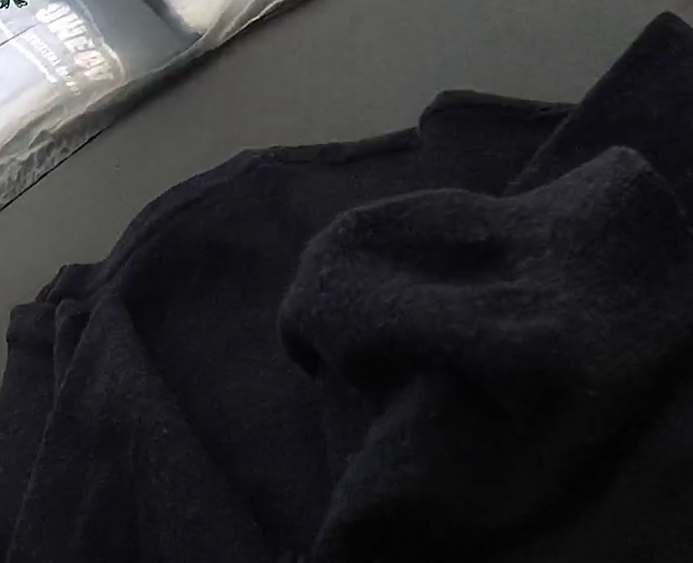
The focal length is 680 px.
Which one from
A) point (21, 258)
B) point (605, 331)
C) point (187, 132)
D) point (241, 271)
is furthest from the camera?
point (21, 258)

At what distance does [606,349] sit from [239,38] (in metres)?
0.462

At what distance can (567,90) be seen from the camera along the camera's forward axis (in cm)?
28.1

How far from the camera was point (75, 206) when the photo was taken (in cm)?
51.7

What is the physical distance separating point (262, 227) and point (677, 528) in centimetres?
23.3

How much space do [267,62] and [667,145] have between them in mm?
330

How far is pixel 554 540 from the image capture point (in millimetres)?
131

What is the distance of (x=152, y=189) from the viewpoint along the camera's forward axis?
447 mm

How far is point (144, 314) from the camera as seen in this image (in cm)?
31.3

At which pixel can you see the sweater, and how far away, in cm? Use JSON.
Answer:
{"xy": [164, 422], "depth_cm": 22.8}

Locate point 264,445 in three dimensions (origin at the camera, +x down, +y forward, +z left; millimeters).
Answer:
(53, 216, 27)

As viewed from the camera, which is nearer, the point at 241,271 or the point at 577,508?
the point at 577,508

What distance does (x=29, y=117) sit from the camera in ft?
1.993

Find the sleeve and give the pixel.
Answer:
(510, 276)

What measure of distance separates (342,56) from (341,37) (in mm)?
27

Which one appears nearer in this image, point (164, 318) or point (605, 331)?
point (605, 331)

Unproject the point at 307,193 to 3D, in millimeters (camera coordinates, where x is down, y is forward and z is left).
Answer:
(-41, 315, 18)

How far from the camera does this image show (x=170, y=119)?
49.8cm

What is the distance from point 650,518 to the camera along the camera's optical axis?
0.404 feet
